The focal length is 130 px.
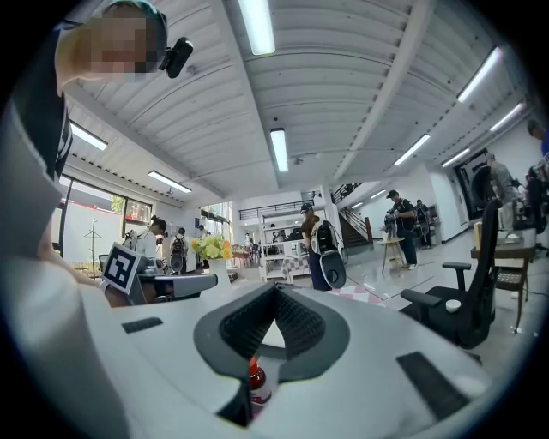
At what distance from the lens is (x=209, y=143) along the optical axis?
6.981 feet

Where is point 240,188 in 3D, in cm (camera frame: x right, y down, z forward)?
(-114.6, -98.0, 429.4)

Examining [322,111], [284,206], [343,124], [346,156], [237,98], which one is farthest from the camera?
[284,206]

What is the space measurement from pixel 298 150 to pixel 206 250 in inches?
113.37

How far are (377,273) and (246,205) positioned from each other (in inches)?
186.31

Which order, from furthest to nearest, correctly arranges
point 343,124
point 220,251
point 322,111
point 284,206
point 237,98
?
point 284,206
point 343,124
point 322,111
point 237,98
point 220,251

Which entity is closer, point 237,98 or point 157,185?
point 237,98

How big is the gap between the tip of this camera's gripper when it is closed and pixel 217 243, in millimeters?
427

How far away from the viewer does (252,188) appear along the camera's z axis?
4.382 metres

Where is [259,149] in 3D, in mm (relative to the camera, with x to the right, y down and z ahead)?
(-310, -1423, 2550)

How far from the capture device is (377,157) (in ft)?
9.538

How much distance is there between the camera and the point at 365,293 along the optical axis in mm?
438

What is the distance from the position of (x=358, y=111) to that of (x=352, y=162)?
1826 millimetres

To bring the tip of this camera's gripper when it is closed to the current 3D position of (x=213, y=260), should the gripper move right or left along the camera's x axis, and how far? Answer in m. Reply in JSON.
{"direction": "left", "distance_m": 0.234}

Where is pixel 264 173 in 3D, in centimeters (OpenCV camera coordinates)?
(-27.1, -123.0, 357.1)

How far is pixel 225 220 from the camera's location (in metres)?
4.889

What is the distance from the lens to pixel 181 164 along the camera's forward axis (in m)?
2.493

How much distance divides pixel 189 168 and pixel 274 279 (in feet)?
12.002

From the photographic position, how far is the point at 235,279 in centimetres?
376.3

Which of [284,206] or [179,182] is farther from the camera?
[284,206]

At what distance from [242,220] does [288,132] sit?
3624 millimetres

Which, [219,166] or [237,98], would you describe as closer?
[237,98]

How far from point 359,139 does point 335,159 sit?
987 mm

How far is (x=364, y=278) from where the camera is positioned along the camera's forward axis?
235.9 cm

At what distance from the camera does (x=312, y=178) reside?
4170 millimetres

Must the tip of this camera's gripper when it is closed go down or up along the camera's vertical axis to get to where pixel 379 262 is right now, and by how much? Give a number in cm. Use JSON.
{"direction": "down", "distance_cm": 124.2}

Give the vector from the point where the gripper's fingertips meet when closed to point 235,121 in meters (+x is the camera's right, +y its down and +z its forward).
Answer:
(-0.614, -1.589, 1.654)
